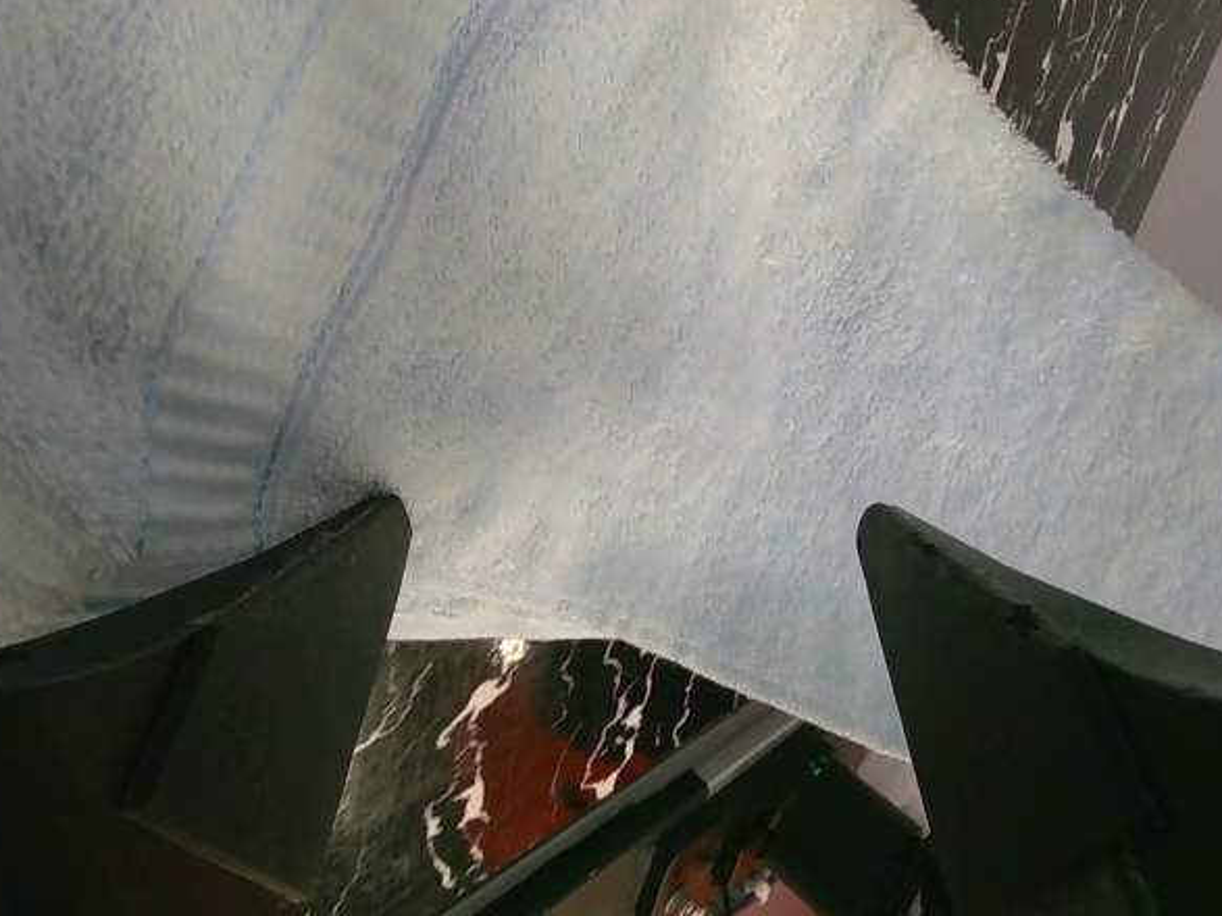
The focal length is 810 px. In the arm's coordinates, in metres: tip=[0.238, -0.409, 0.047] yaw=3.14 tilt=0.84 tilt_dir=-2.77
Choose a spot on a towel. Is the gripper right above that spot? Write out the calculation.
Towel: at (698, 292)
Spot straight below the gripper: (516, 455)
Error right in the picture ≈ 0.053 m
Error up in the picture ≈ 0.020 m
Picture right, in the arm's axes = (cos(yaw), sin(yaw)) = (cos(3.14), sin(3.14)) = (-1.000, 0.002)
Picture up, in the arm's axes = (-sin(yaw), cos(yaw)) = (-0.002, -1.000)
Move = error right × picture right + error up × picture up = 0.053 × (-1.000, 0.002) + 0.020 × (-0.002, -1.000) = (-0.053, -0.020) m
Target = tip + move = (0.238, -0.409) + (-0.053, -0.020) = (0.185, -0.429) m
Distance to move = √((-0.053)² + (-0.020)²) = 0.057 m
Lined up (within 0.02 m)? 0.057 ≥ 0.02, so no
